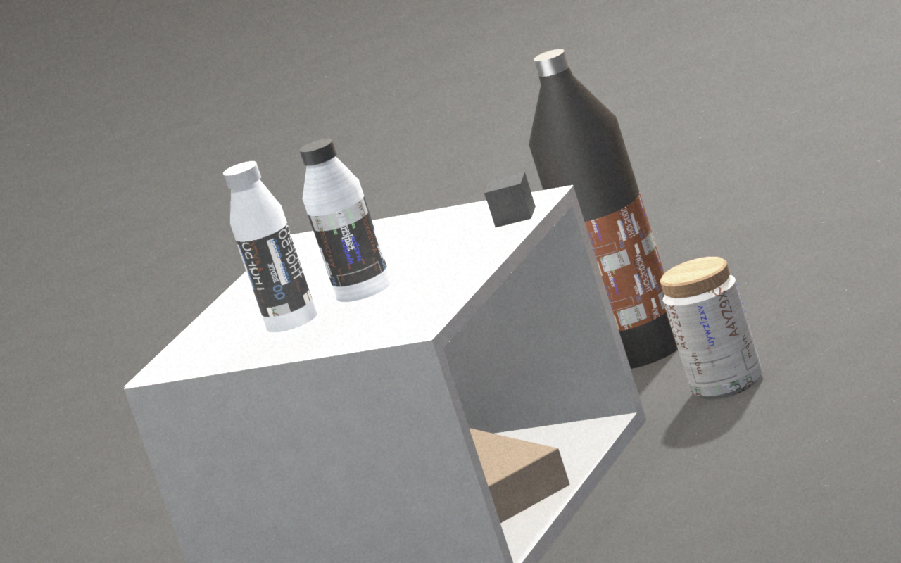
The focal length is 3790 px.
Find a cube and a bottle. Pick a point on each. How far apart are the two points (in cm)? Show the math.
Cube: pixel (509, 200), depth: about 338.0 cm
Bottle: pixel (605, 203), depth: about 360.4 cm
Gap in the image plane: about 9.4 cm
Depth gap = 360.4 - 338.0 = 22.4 cm
Total distance = sqrt(gap in the image plane^2 + depth gap^2) = sqrt(9.4^2 + 22.4^2) = 24.3 cm
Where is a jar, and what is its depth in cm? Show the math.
Pixel: (710, 328)
Opposite edges: (690, 260), (731, 395)
Span in pixels = sqrt((731 - 690)^2 + (395 - 260)^2) = 141 px
True span: about 13.0 cm
Distance from the camera = focal length * true span / span in pixels = 3790 * 13.0 / 141 = 349.4 cm
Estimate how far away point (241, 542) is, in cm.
329.6
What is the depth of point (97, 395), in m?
4.103
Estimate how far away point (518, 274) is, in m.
3.482
